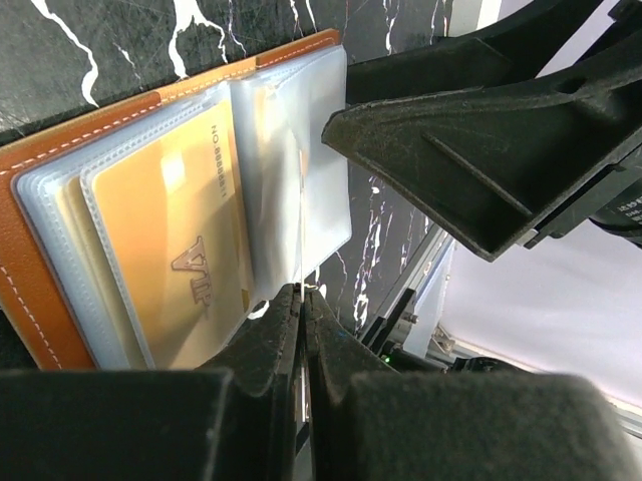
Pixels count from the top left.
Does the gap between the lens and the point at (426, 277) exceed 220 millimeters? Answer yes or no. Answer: Yes.
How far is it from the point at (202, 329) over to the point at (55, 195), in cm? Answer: The distance is about 7.1 centimeters.
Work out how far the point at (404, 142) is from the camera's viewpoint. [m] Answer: I'd estimate 0.158 meters.
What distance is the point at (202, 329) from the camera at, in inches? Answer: 5.7 inches.
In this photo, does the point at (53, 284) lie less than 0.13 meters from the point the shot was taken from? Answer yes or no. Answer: Yes.
